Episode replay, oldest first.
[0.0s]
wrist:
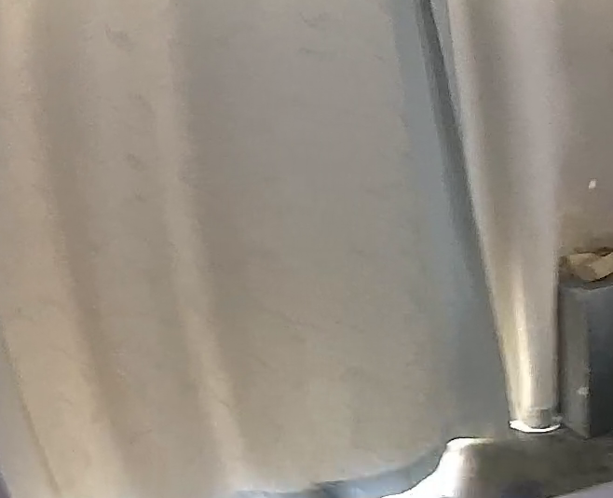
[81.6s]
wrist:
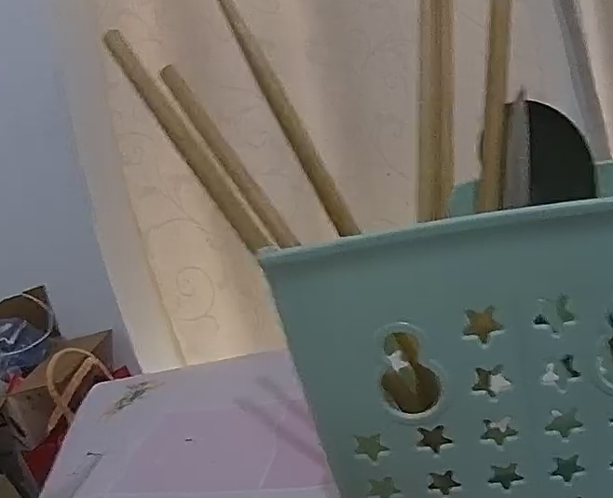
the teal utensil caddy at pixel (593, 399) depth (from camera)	0.4 ft.
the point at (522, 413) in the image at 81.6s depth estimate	0.4 ft.
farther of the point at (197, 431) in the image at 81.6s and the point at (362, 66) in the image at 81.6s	The point at (362, 66) in the image at 81.6s.
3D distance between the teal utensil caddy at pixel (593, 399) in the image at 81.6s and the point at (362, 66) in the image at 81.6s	4.0 ft.
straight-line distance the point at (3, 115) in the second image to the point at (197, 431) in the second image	4.2 ft.
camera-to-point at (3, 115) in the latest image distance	4.2 ft.
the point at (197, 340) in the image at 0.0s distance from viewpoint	4.0 ft.
